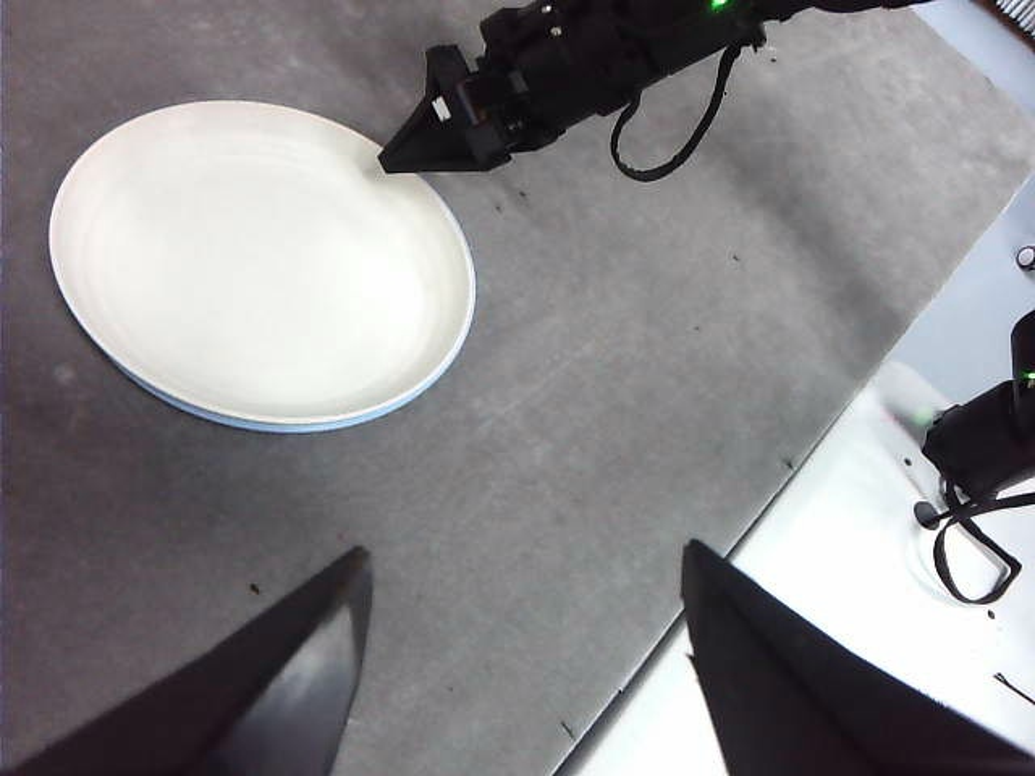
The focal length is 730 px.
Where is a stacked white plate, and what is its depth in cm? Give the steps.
Location: (261, 261)
Edge pixels: (70, 171), (451, 362)
Apparent span = sqrt((451 - 70)**2 + (362 - 171)**2) = 426 px
True span ~ 21.4 cm
Distance = focal length * true span / apparent span = 730 * 21.4 / 426 = 36.7 cm
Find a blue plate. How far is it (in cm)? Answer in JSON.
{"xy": [212, 414], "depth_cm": 34.8}
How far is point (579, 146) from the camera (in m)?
0.537
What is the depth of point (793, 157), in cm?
62.2
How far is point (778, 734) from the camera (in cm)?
8.5
